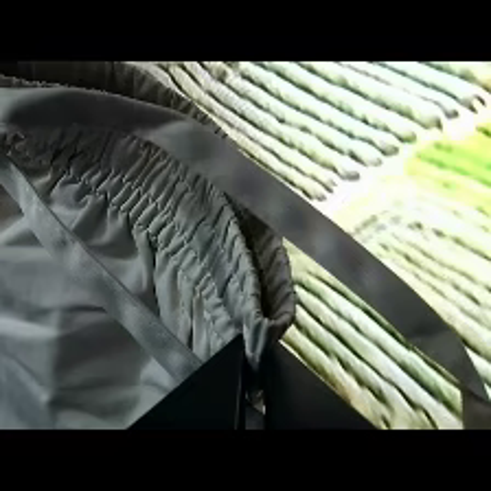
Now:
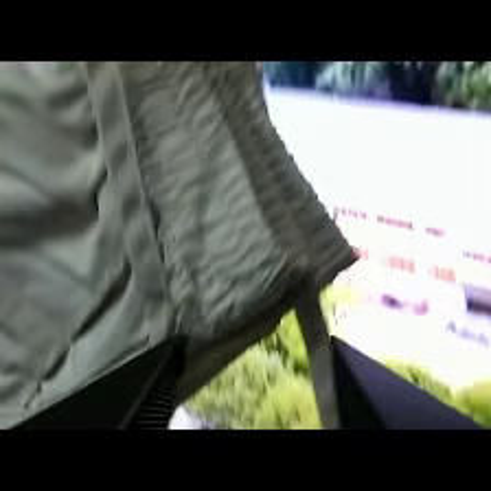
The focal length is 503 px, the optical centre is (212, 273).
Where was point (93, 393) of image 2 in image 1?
on the gripper
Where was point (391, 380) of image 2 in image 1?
on the gripper
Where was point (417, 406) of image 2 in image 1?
on the gripper
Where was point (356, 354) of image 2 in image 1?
on the gripper
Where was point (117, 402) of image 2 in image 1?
on the gripper
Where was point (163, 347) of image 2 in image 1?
on the gripper
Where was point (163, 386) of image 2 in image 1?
on the gripper
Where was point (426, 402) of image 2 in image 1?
on the gripper
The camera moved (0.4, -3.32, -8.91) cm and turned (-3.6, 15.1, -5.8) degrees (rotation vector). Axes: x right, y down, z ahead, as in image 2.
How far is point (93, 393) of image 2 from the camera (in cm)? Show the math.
Match in image 1: it moves with the camera, so can't triangulate
Estimated depth: about 11.9 cm
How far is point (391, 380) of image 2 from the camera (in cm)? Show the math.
Match in image 1: it moves with the camera, so can't triangulate
Estimated depth: about 12.8 cm
